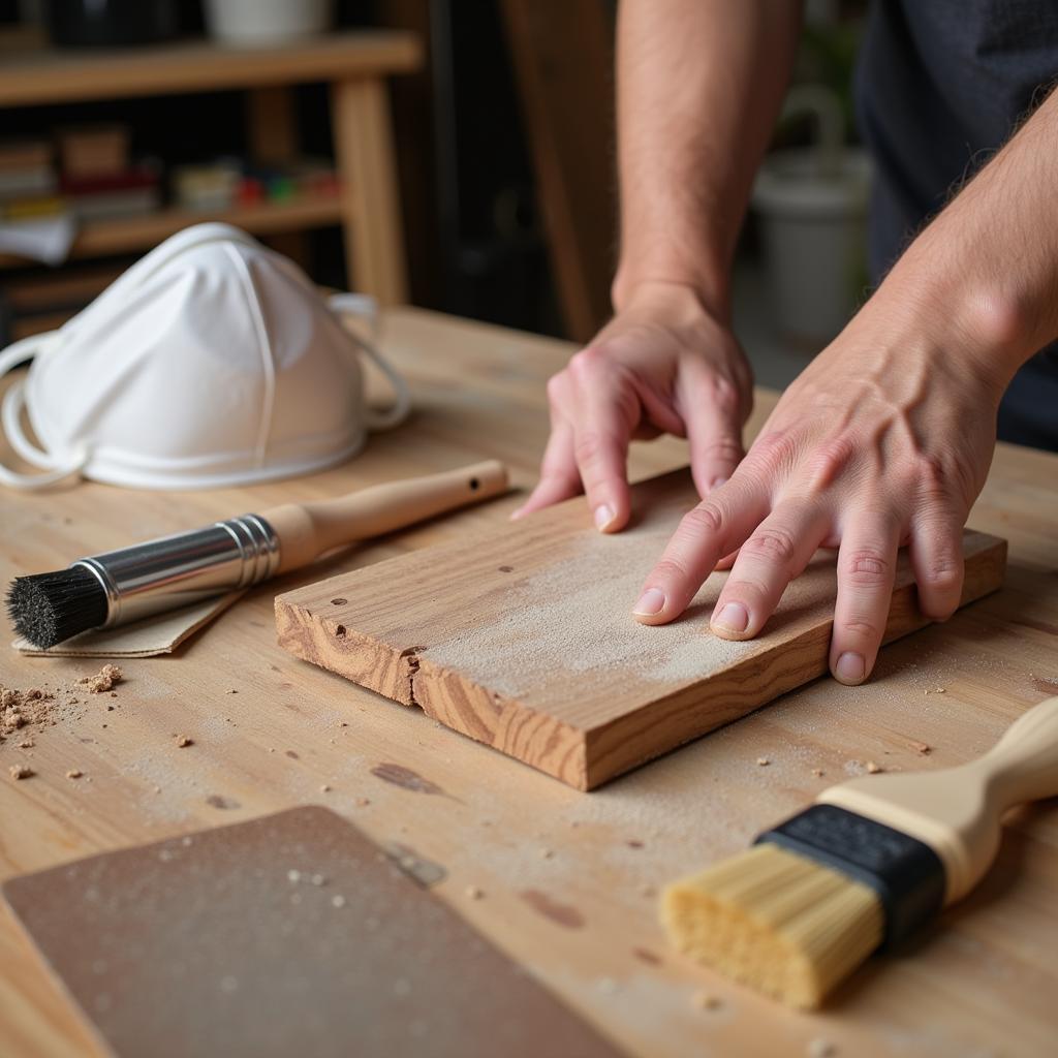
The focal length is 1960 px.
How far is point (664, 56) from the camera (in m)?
0.98
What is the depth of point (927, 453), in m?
0.72
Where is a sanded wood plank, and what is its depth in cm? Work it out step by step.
Position in the image: (572, 634)
Opposite edges: (281, 641), (996, 587)
Size in the image = √((996 - 281)² + (641 - 587)²) = 717 px
Physical size ≈ 24.9 cm
Depth = focal length · physical size / size in the image = 1960 · 24.9 / 717 = 68.1 cm
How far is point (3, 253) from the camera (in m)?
1.68
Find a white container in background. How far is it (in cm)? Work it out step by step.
Position in the image: (813, 225)
Opposite edges: (811, 344), (816, 88)
Size in the image = √((816 - 811)² + (344 - 88)²) = 256 px
Physical size ≈ 34.8 cm
Depth = focal length · physical size / size in the image = 1960 · 34.8 / 256 = 266.4 cm
